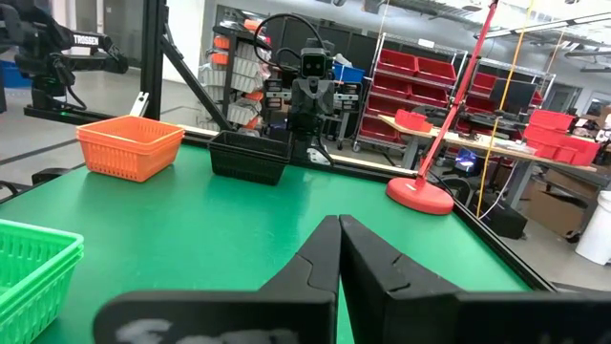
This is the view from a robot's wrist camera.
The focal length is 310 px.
How wide should I open the fingers to get around the black basket at (249, 158)?
Options: 0.137 m | 0.076 m
=> 0.137 m
How far does the bright green basket at (41, 251) lie from the point of view of this shot?
Options: 0.116 m | 0.226 m | 0.031 m | 0.059 m
=> 0.226 m
How much distance separates the camera from the black basket at (249, 158)?
Options: 0.562 m | 4.214 m | 2.152 m | 1.100 m
=> 0.562 m
